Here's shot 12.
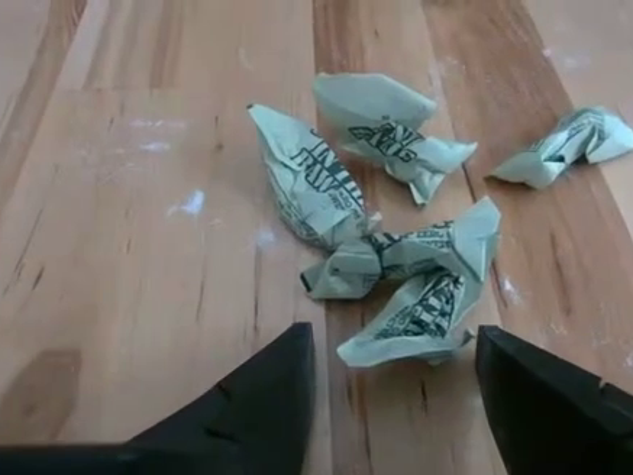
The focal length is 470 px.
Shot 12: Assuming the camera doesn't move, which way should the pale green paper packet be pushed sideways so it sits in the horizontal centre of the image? Left
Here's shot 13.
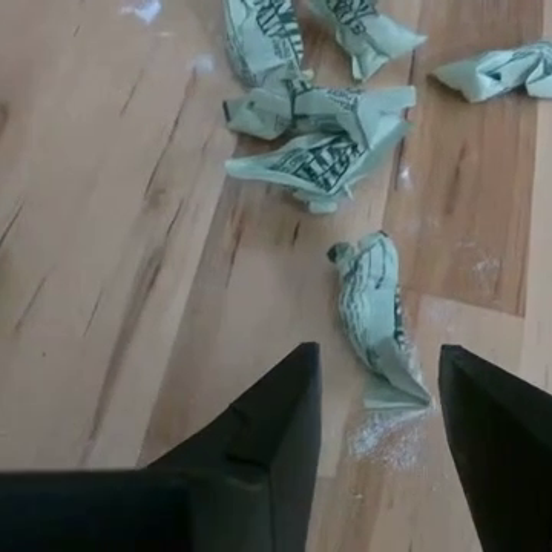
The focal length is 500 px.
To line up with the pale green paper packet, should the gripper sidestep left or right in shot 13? Right
